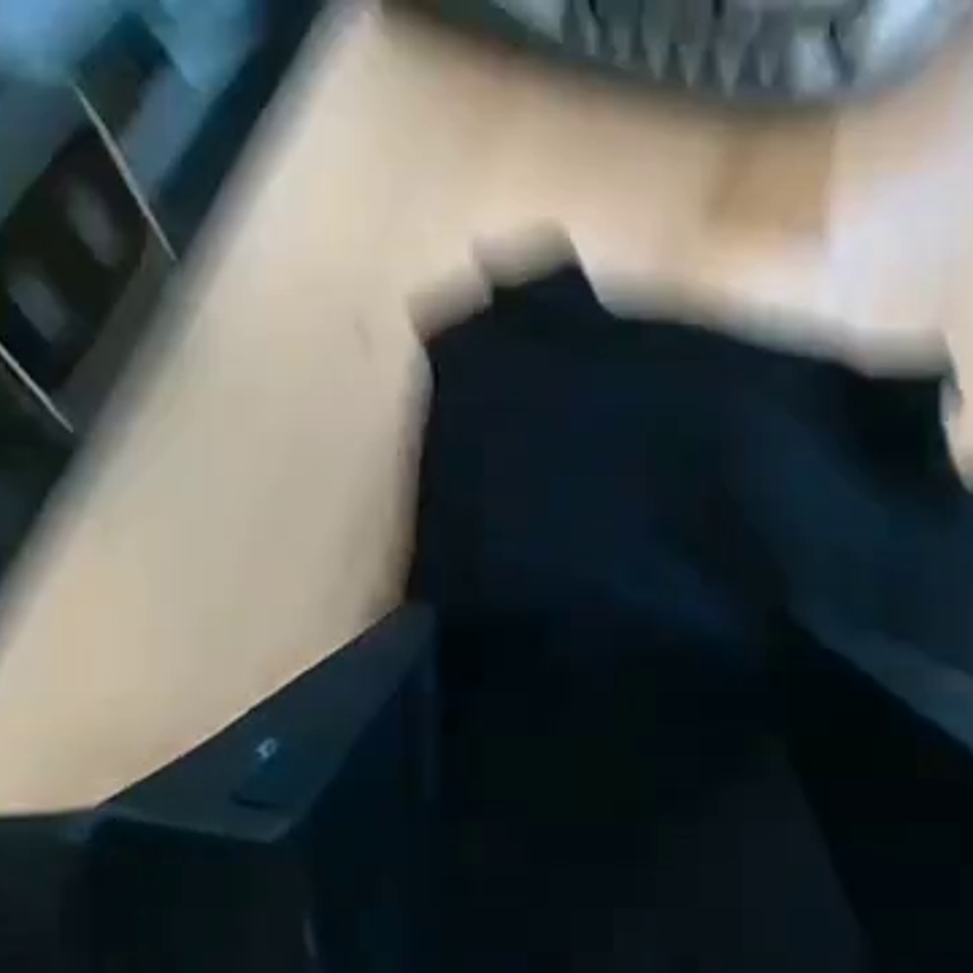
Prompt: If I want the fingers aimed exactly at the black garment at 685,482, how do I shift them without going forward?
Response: Right 1.0 cm / up 1.1 cm

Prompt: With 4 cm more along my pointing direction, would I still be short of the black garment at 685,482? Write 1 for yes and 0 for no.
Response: 0

